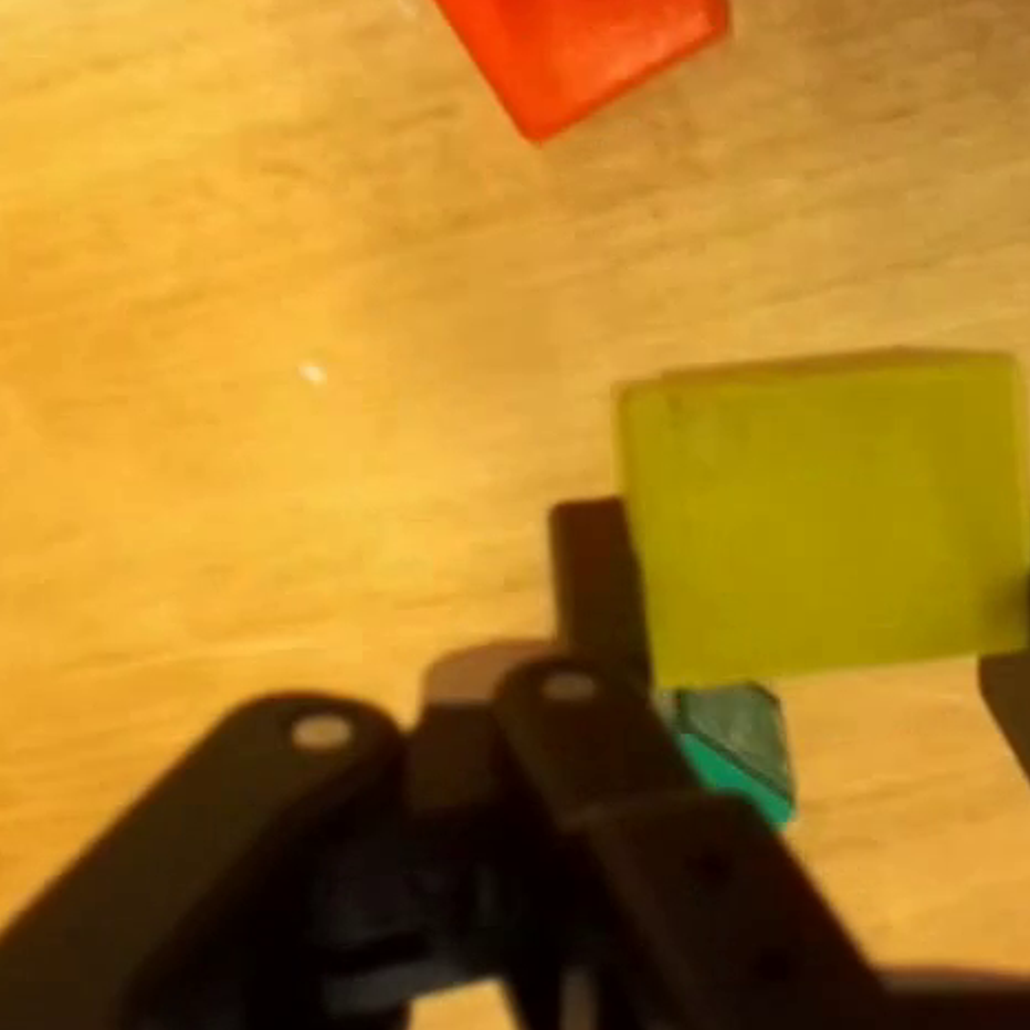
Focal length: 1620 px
I'm about to grab the yellow block. How wide is it?
Options: 0.083 m | 0.038 m

0.038 m

Guess how far the yellow block is from the lens.
Options: 0.153 m | 0.089 m

0.153 m

